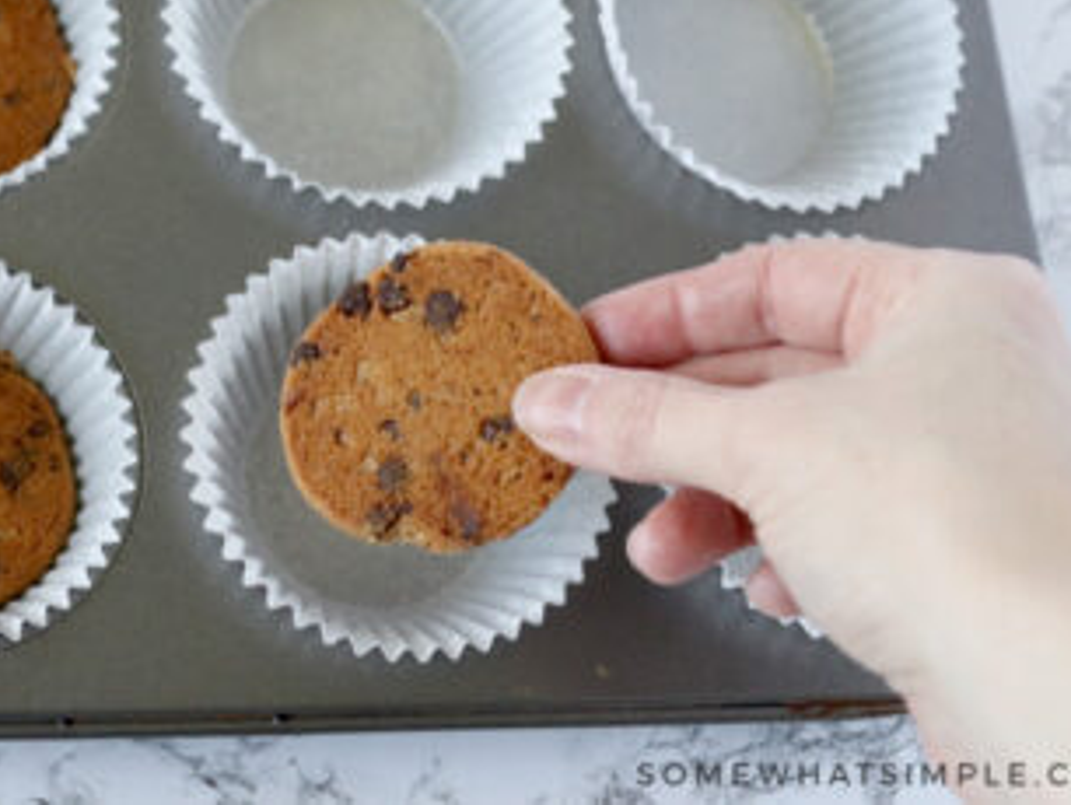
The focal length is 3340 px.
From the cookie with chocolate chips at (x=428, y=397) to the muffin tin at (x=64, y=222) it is seven centimetres.
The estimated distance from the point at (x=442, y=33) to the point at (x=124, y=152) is nine centimetres.
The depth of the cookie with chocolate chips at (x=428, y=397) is fifty-seven centimetres.
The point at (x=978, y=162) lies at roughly sixty-two centimetres from the camera.
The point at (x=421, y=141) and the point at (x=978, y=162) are ten centimetres apart.
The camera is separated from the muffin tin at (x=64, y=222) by fifty-nine centimetres.
